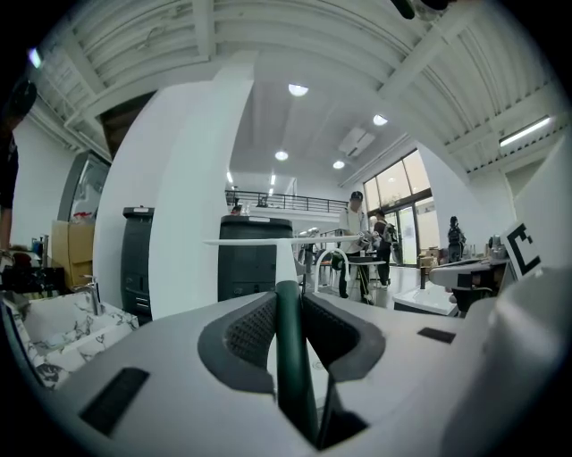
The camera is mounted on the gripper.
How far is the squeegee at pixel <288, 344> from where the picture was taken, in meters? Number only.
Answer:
0.08
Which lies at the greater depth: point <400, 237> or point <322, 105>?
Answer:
point <400, 237>
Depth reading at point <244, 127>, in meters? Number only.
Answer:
4.29
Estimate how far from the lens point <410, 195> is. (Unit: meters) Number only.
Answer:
3.87
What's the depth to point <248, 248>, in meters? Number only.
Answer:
0.82
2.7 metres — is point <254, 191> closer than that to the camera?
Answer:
No.
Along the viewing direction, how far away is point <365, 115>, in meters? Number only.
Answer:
3.36
